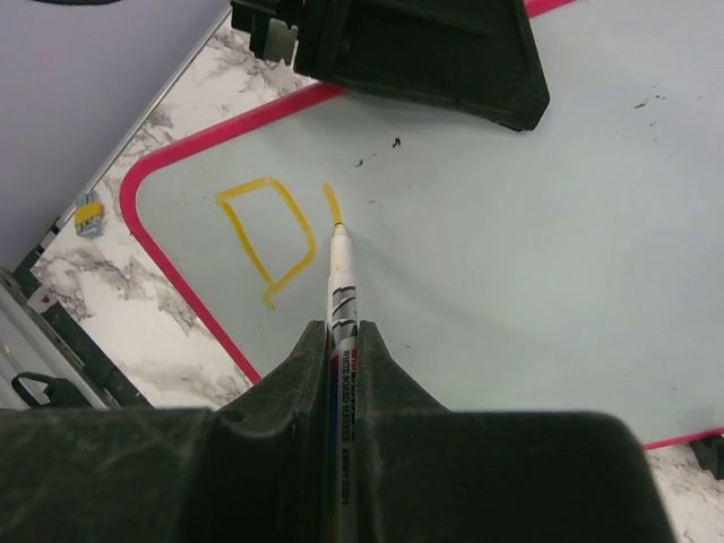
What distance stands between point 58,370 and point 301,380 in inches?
18.91

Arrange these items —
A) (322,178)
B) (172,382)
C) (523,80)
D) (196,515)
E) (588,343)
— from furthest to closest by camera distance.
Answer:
(172,382), (588,343), (322,178), (523,80), (196,515)

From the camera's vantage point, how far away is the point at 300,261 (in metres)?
0.188

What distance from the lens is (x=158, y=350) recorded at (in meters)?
0.427

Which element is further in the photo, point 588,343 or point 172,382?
point 172,382

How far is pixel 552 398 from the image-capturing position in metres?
0.243

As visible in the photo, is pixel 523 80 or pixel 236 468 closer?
pixel 236 468

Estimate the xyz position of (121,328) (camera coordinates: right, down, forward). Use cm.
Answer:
(-24.6, 5.5, 44.6)

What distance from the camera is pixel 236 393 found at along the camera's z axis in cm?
39.4

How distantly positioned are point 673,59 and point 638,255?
0.260 ft

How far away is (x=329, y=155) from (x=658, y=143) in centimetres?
12.1

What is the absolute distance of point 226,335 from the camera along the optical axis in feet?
0.694

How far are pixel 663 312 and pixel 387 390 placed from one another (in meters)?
0.185

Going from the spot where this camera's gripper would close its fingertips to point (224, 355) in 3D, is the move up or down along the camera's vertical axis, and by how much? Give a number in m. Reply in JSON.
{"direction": "down", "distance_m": 0.055}

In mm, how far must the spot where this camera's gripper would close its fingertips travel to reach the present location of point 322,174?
59

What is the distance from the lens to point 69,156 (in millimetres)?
522

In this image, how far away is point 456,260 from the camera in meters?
0.188

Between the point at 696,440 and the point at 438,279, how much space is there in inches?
8.89

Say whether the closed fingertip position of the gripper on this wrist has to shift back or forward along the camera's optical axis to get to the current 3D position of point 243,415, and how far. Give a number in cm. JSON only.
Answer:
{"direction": "back", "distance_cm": 7.4}

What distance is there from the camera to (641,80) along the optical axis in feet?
0.490

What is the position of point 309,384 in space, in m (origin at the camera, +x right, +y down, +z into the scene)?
(-0.011, 0.023, 0.091)

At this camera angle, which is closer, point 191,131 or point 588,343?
point 588,343

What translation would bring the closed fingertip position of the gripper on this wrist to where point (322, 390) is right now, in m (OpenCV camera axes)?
(-0.003, 0.005, -0.057)

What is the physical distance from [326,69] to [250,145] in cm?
4.9

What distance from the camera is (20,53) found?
1.432 feet

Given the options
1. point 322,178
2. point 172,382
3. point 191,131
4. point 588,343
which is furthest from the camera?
point 191,131

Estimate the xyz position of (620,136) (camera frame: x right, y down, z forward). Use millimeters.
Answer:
(93, -50, 160)
